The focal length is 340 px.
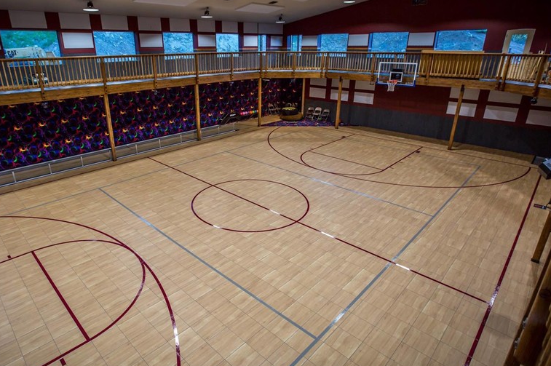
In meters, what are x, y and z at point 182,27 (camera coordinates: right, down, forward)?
(-4.88, -8.11, 17.21)

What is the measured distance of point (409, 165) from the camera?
1195 cm

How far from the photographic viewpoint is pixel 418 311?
5561mm

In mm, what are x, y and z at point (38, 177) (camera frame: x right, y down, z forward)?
(-7314, -159, 9809)

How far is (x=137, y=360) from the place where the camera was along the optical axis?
173 inches

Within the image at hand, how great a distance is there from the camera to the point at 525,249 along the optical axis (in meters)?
7.29

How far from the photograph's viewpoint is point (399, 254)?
6961 millimetres

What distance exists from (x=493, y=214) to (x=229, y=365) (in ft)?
24.3

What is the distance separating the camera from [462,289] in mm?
6086

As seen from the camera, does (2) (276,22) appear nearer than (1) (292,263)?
No

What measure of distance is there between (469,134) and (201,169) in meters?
11.1

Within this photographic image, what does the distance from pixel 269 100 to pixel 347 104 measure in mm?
4220

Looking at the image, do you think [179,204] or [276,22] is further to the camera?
[276,22]

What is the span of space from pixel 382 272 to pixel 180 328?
367 centimetres

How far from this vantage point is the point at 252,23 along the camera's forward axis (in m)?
20.4

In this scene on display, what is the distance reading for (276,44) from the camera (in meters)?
22.2

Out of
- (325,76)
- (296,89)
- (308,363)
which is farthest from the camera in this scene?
(296,89)

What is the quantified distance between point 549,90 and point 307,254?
890 cm

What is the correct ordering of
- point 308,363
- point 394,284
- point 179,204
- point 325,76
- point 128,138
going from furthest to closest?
1. point 325,76
2. point 128,138
3. point 179,204
4. point 394,284
5. point 308,363

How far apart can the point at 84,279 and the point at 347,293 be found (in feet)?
15.0

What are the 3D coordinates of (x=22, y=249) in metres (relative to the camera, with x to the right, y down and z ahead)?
(-5.20, 1.37, 6.51)

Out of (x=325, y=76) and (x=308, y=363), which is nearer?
(x=308, y=363)

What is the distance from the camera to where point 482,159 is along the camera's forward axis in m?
12.8
